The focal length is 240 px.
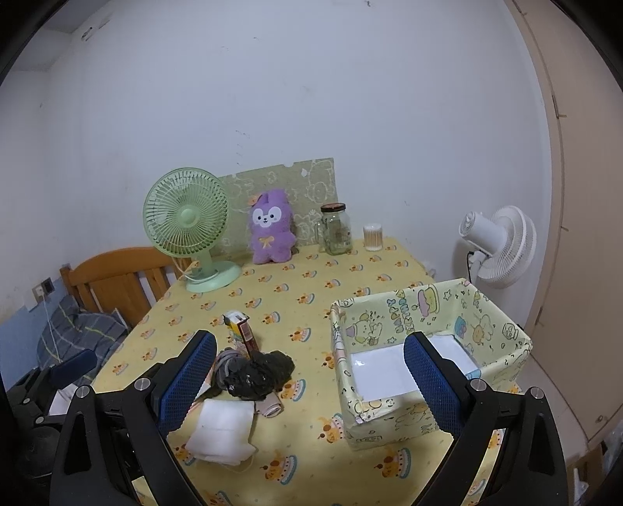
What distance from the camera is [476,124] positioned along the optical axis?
605 mm

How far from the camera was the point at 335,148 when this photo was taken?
67.7cm

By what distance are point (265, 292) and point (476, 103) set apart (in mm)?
978

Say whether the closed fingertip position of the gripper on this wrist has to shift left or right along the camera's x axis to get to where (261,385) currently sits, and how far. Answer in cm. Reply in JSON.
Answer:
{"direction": "left", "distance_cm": 5.8}

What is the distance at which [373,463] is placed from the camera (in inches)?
6.86

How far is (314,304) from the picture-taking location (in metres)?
0.47

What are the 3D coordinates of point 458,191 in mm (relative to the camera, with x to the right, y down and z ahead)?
(537, -273, 713)

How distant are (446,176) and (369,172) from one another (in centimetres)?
28.5

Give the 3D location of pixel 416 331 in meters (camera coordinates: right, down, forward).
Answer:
(0.147, 0.088, 0.300)

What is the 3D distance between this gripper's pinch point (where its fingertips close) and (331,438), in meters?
0.17

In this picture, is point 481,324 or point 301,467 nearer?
point 301,467

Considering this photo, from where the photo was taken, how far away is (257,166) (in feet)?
2.29

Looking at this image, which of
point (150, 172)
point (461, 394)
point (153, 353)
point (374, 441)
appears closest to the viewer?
point (461, 394)

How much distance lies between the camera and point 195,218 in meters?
0.49

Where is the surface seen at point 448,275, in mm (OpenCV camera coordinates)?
(554, 33, 843)

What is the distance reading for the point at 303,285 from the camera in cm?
54.9

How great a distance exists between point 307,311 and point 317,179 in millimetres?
447

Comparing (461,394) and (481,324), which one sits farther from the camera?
(481,324)

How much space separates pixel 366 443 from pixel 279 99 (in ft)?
2.71

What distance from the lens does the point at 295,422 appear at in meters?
0.24

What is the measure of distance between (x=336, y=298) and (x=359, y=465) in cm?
33.1

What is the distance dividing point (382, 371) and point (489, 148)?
901 mm

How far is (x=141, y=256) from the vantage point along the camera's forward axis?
781 millimetres

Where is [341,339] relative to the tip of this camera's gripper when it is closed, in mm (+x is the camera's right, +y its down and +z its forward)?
(30, 34, 97)

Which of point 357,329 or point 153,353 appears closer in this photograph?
point 357,329

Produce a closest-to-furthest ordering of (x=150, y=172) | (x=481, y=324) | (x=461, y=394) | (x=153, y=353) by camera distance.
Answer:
(x=461, y=394) < (x=481, y=324) < (x=153, y=353) < (x=150, y=172)

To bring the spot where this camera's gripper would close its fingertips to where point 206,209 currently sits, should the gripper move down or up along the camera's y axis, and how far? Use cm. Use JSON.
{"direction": "up", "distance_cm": 16.9}
